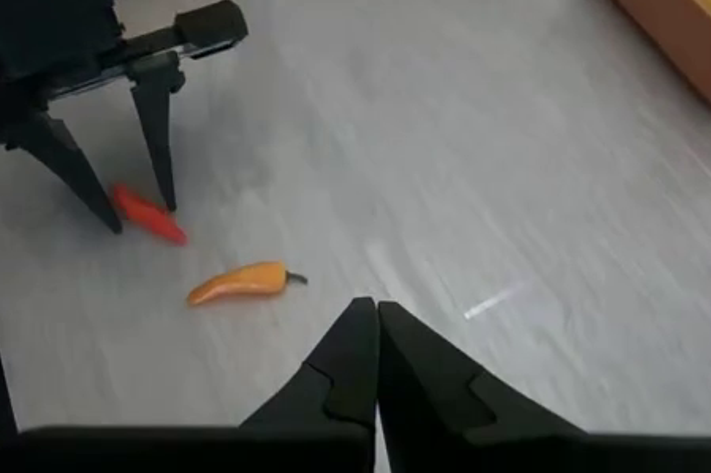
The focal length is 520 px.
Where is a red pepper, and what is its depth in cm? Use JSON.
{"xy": [141, 211], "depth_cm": 29.4}
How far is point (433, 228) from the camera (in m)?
0.304
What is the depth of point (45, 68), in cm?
23.9
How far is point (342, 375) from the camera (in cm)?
7.1
